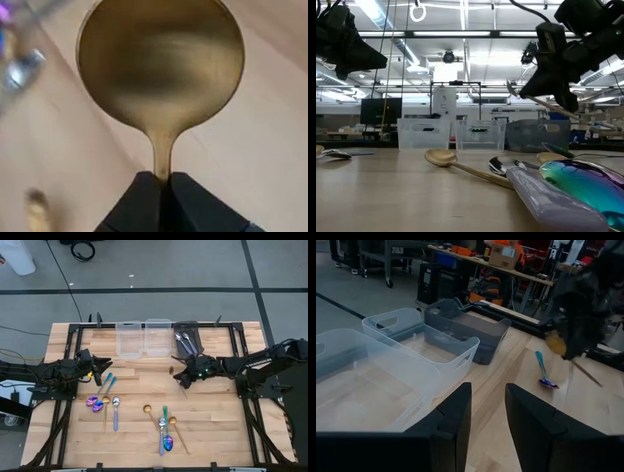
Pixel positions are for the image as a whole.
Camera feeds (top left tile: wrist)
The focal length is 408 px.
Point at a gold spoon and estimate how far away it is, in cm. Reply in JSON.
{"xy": [159, 53], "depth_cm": 10.5}
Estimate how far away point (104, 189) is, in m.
0.275
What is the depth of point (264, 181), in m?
0.208
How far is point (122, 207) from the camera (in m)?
0.082
